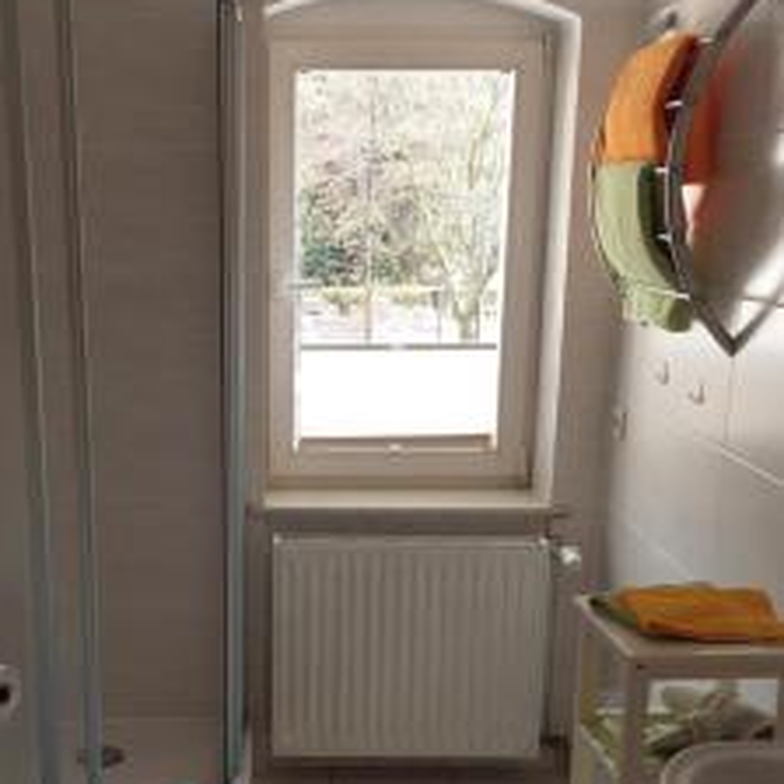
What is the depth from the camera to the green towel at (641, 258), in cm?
229.9
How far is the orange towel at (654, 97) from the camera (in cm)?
220.1
